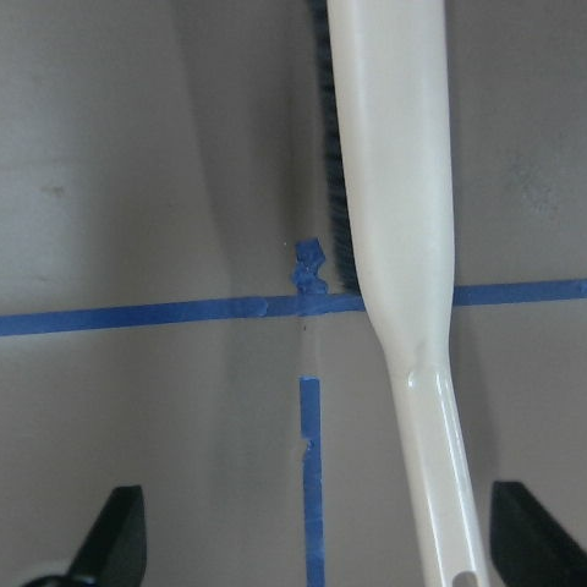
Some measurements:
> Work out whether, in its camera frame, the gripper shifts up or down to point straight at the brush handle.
Go up to aim at the brush handle.
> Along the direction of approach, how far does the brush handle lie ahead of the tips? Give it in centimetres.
5.0 centimeters forward.
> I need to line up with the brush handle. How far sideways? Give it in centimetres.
My estimate is 2.7 centimeters right.
